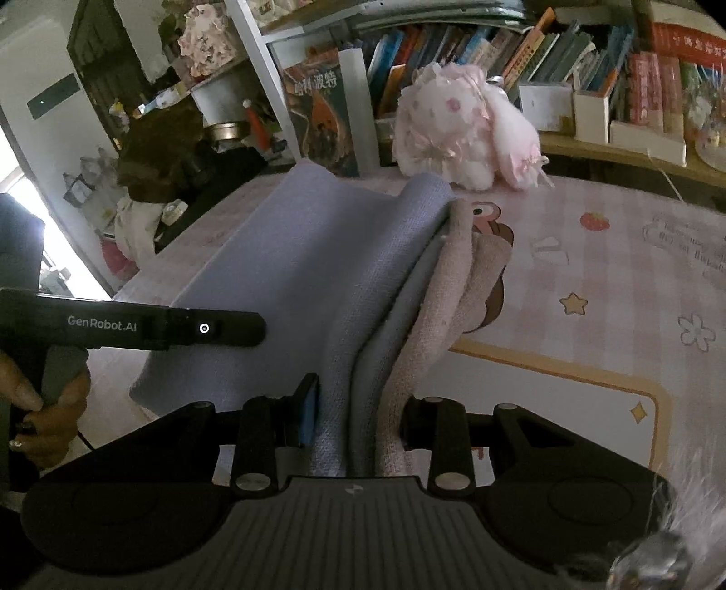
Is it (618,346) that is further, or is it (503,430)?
(618,346)

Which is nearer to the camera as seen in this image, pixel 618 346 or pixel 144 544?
pixel 144 544

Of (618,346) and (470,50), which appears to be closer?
(618,346)

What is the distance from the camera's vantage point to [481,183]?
39.8cm

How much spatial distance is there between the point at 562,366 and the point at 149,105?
59.80 inches

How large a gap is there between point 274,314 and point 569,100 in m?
0.499

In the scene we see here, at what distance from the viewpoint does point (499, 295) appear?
0.280 m

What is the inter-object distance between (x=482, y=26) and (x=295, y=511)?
22.84 inches

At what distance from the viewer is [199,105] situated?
821mm

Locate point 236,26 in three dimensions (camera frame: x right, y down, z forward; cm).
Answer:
(-22.7, -54.7, 47.6)

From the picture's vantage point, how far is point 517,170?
0.360 meters

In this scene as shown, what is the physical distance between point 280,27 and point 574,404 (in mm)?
730

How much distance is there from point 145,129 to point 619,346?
1.003 metres

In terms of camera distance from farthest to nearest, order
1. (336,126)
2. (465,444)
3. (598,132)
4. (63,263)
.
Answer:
(63,263), (336,126), (598,132), (465,444)

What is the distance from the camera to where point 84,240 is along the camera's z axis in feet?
6.672

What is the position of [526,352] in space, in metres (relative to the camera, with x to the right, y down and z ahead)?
(0.133, 0.038, 0.230)

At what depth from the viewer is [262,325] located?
17.2 cm

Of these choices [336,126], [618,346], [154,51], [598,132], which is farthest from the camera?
[154,51]

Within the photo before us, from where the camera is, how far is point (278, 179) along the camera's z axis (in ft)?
2.339

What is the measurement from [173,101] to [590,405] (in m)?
1.266

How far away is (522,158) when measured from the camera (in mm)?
353

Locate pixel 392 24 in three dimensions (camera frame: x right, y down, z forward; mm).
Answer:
(65, -440, 400)

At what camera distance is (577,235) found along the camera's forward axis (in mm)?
296
